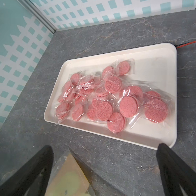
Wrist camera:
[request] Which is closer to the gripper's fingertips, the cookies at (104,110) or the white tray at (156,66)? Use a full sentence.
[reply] Checking the cookies at (104,110) against the white tray at (156,66), the one nearer my gripper is the cookies.
